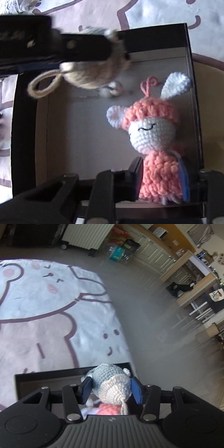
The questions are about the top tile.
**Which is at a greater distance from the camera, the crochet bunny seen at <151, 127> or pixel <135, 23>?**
pixel <135, 23>

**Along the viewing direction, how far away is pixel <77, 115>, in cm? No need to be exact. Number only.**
27

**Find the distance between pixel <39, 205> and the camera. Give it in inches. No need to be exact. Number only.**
3

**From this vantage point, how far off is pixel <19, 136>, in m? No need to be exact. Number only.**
0.23

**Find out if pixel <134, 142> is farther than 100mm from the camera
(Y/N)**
Y.

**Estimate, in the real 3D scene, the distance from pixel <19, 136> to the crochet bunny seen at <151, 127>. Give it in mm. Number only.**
152

